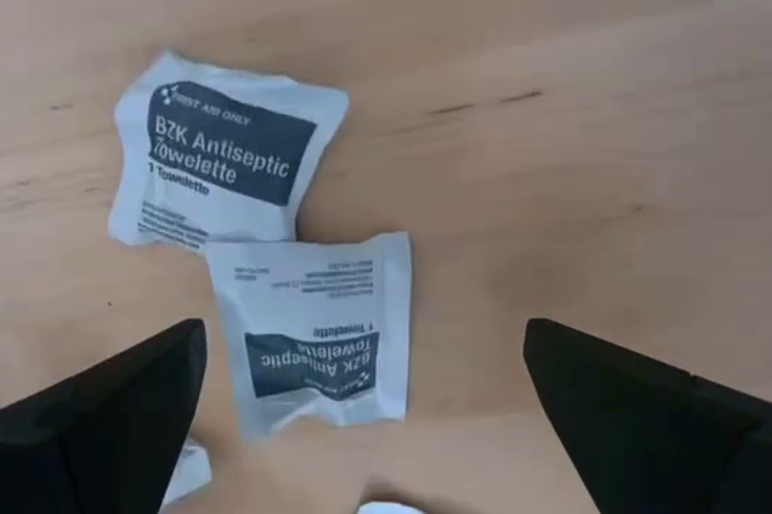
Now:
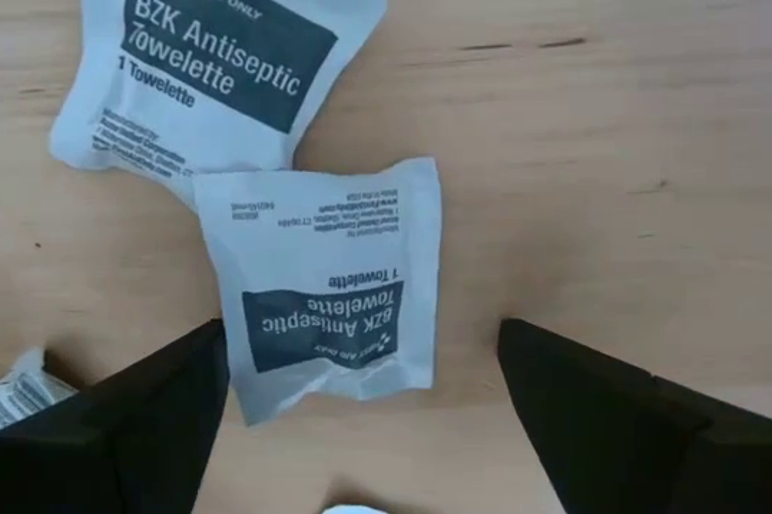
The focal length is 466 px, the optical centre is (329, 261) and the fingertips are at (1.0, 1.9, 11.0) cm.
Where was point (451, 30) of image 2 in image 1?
[416, 100]
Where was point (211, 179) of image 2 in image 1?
[218, 248]
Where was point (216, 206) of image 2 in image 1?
[223, 269]
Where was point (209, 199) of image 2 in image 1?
[217, 263]
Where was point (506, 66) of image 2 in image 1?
[471, 123]
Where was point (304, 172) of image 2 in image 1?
[295, 242]
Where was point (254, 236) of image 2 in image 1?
[253, 293]
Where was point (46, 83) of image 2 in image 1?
[101, 182]
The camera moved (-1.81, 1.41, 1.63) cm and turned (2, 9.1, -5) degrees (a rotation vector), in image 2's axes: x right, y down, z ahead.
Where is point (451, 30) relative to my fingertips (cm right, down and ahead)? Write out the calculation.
Same point in image 1: (416, 100)
Lens distortion: small
With the camera's turn undone = (416, 100) rotated by (-2, -9.1, 5) degrees = (353, 126)
Parallax in x = 353 - 451 = -98 px
Pixels from centre = 353 - 329 = 24 px
Depth = (focal length * move right - pixels from centre * move ahead) / parallax = (466 * (-1.81) - 24 * 1.63) / (-98) = (-843.46 - 39.12) / (-98) = -882.58 / (-98) = 9.0 cm
Right of the camera = (x - centre x) * depth / focal length = (451 - 329) * 9.0 / 466 = 2.4 cm
Down from the camera = (y - centre y) * depth / focal length = (30 - 261) * 9.0 / 466 = -4.5 cm
Offset = (right, down, depth) - fingertips = (2.4, -4.5, 9.0) - (1.0, 1.9, 11.0) = (1.4, -6.4, -2.0) cm
Between the fingers? no
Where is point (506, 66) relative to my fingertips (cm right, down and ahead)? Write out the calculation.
Same point in image 1: (471, 123)
Lens distortion: small
With the camera's turn undone = (471, 123) rotated by (-2, -9.1, 5) degrees = (403, 154)
Parallax in x = 403 - 506 = -103 px
Pixels from centre = 403 - 329 = 74 px
Depth = (focal length * move right - pixels from centre * move ahead) / parallax = (466 * (-1.81) - 74 * 1.63) / (-103) = (-843.46 - 120.62) / (-103) = -964.08 / (-103) = 9.4 cm
Right of the camera = (x - centre x) * depth / focal length = (506 - 329) * 9.4 / 466 = 3.6 cm
Down from the camera = (y - centre y) * depth / focal length = (66 - 261) * 9.4 / 466 = -3.9 cm
Offset = (right, down, depth) - fingertips = (3.6, -3.9, 9.4) - (1.0, 1.9, 11.0) = (2.6, -5.8, -1.6) cm
Between the fingers? no
